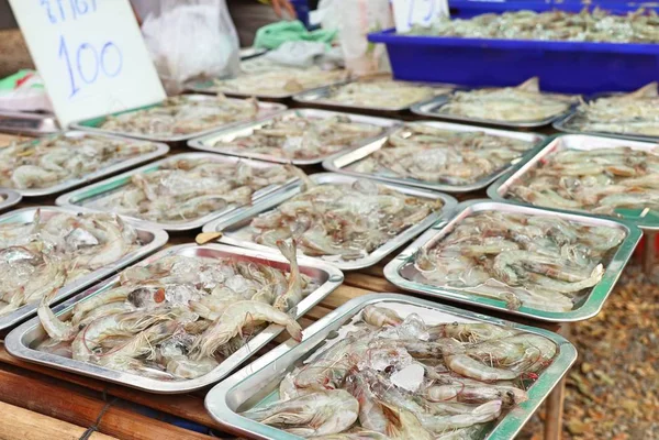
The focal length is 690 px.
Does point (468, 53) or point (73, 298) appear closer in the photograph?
point (73, 298)

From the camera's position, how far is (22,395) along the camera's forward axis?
5.15ft

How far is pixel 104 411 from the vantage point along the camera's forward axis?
146 cm

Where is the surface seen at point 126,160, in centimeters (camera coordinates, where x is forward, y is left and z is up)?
(289, 85, 25)

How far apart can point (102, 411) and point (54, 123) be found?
243 cm

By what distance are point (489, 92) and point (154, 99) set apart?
1798mm

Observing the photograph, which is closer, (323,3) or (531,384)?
(531,384)

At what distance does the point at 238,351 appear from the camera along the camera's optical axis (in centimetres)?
153

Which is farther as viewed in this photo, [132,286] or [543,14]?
[543,14]

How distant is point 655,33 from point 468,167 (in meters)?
1.69

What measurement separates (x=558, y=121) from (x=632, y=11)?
65.8 inches

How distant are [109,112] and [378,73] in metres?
1.70

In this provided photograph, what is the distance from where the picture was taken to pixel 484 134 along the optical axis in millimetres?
3035

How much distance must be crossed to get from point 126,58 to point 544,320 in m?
2.77

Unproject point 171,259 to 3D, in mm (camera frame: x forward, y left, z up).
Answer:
(1937, 444, -110)

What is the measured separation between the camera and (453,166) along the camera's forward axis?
259 centimetres

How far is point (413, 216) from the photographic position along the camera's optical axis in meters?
2.23

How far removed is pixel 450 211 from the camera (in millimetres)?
2254

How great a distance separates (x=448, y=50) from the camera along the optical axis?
3.78m

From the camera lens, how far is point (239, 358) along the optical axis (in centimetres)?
150

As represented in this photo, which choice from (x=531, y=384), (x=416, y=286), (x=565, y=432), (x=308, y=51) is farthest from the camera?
(x=308, y=51)

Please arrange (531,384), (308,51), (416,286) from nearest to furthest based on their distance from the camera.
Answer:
(531,384) → (416,286) → (308,51)

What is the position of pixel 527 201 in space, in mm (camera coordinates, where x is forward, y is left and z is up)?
(2334, -673, 62)
